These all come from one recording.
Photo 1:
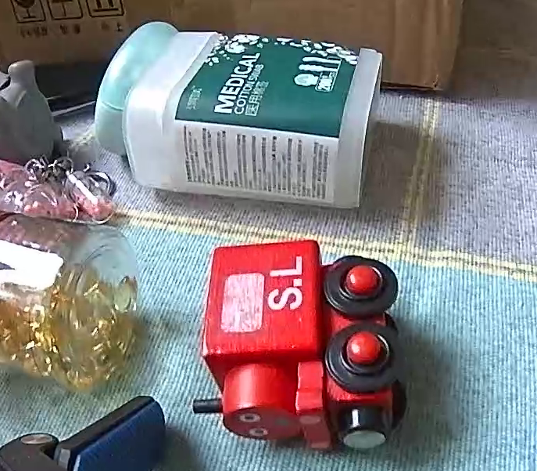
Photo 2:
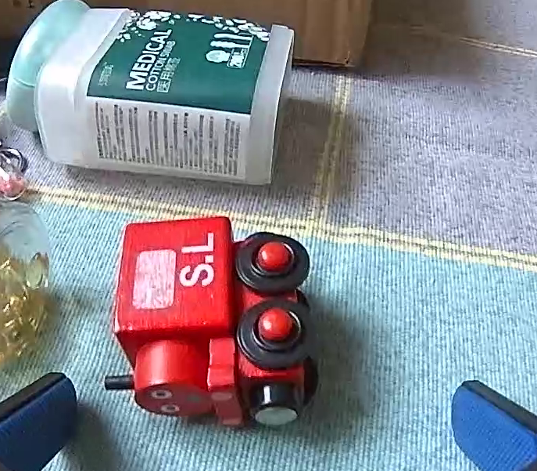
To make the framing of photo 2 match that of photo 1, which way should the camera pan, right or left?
Left.

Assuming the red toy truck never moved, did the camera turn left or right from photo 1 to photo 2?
Right.

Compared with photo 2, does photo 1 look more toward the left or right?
Left.

